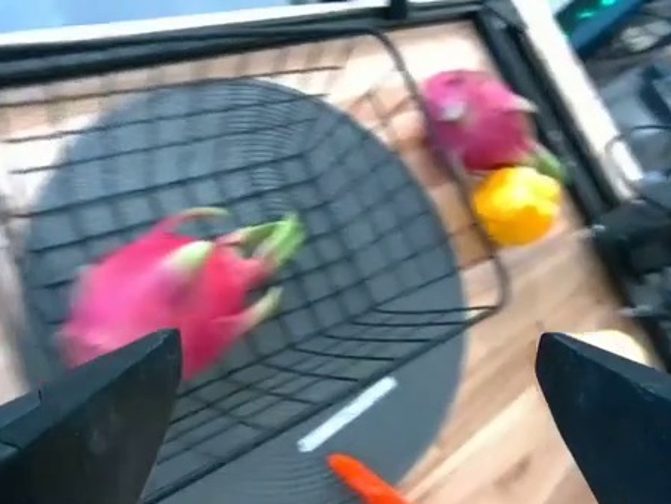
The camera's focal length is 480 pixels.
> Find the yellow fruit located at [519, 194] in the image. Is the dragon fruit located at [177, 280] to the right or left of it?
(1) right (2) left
2
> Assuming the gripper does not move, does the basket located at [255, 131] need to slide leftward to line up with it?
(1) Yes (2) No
2
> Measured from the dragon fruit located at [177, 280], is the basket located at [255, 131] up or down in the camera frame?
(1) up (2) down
1
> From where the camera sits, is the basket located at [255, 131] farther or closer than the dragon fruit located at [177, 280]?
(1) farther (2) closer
1
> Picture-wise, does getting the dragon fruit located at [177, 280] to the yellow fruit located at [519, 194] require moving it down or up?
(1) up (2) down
1
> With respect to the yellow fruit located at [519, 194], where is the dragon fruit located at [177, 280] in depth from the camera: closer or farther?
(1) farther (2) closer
2
